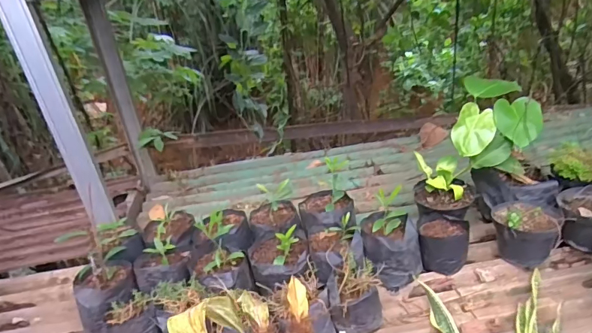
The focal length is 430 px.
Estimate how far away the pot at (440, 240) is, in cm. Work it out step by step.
Opposite edges: (443, 215), (443, 274)
Real span ≈ 15.9 cm
Span in the image = 274 − 215 = 59 px
Distance from the camera = focal length × real span ÷ span in the image = 430 × 15.9 ÷ 59 = 115.9 cm
